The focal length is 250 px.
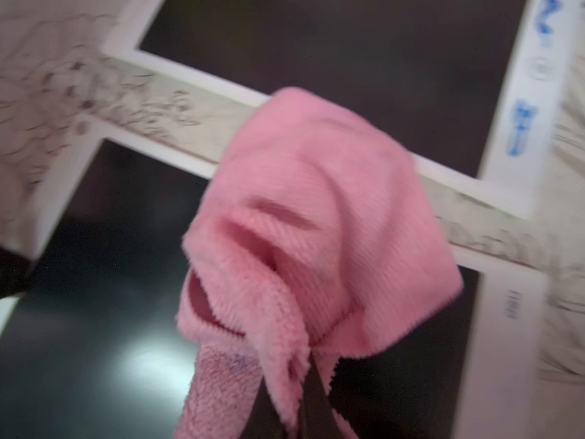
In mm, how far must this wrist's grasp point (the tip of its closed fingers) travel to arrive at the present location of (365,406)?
44

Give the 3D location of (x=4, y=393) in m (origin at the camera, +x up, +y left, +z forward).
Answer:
(-0.078, 0.138, 0.118)

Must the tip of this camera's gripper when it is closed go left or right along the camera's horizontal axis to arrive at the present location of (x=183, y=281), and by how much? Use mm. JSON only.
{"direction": "left", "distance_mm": 54}

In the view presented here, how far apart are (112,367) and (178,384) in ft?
0.111

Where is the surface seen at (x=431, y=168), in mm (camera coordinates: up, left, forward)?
(25, -73, 129)

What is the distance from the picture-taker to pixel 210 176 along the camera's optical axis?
0.440 ft

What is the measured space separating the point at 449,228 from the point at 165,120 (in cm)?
16.5

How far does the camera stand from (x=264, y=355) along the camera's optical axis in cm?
7.5

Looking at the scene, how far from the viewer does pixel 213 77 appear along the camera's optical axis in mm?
146

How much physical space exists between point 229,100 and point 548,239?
0.584ft

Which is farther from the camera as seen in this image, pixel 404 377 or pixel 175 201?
pixel 175 201

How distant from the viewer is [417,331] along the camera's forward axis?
0.374ft

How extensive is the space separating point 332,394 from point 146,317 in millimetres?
95

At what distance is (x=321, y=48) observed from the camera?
146 millimetres

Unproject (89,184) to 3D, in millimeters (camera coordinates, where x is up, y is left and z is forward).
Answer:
(19, 115, 137)

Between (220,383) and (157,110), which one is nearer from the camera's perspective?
(220,383)

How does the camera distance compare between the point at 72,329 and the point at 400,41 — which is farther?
the point at 400,41

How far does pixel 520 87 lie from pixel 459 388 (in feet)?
0.485

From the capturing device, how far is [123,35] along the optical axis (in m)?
0.157

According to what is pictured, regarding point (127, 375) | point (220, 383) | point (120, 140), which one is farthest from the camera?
point (120, 140)

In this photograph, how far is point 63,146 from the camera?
14.3 cm

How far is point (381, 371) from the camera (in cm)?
11.2

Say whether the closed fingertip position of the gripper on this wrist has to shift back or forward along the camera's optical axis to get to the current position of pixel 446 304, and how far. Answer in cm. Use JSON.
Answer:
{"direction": "forward", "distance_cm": 2.0}

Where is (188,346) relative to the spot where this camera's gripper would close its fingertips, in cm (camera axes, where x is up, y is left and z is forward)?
(-0.7, 4.9, 2.2)

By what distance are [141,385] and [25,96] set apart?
179mm

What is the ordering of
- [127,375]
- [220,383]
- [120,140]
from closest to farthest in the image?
[220,383], [127,375], [120,140]

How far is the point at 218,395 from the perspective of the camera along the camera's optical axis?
0.300ft
